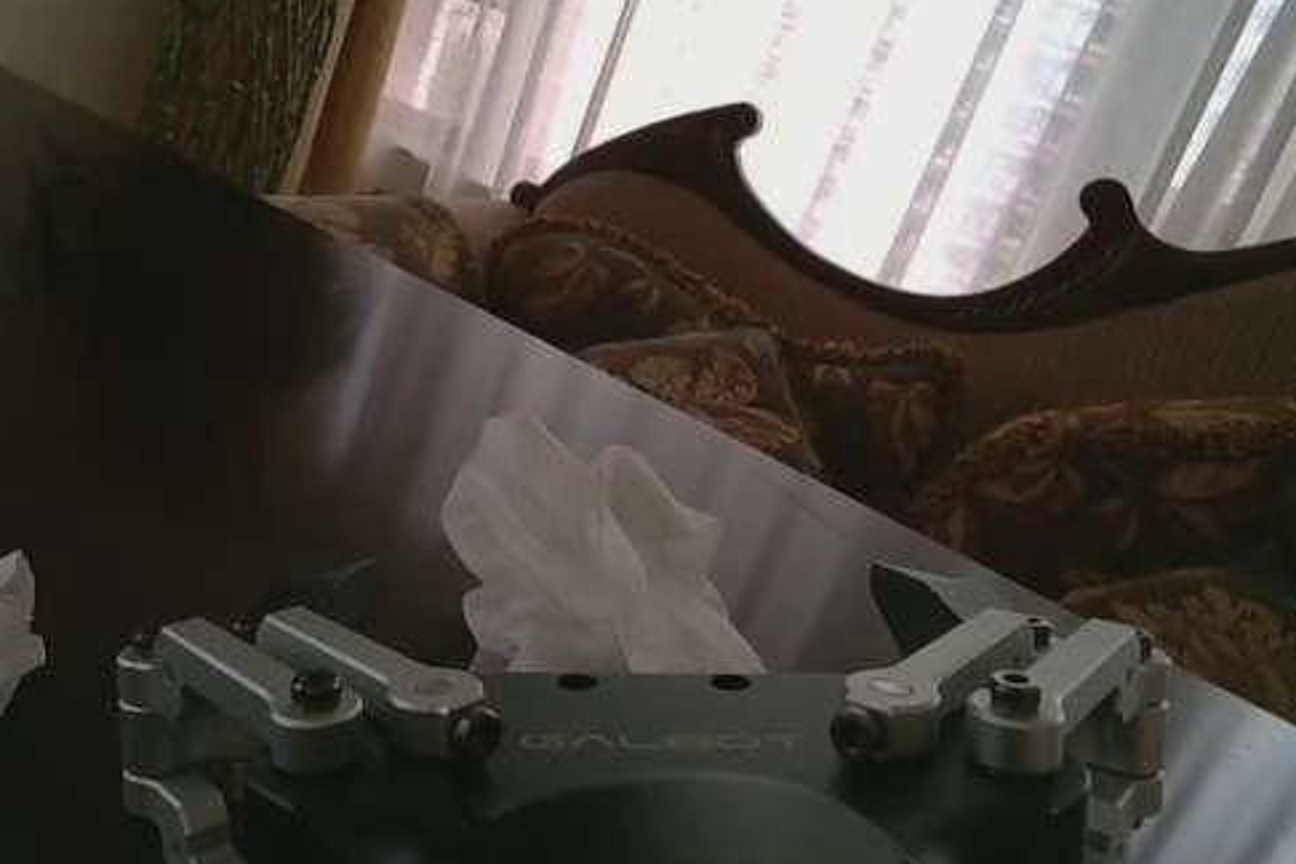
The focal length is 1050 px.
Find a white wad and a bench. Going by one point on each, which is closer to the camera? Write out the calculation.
White wad: at (585, 550), depth ~ 23.1 cm
Bench: at (140, 366), depth ~ 32.3 cm
Compare the depths: 23.1 < 32.3
Answer: white wad
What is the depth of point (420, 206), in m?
1.54
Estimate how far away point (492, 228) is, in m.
1.66
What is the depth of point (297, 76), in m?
2.12
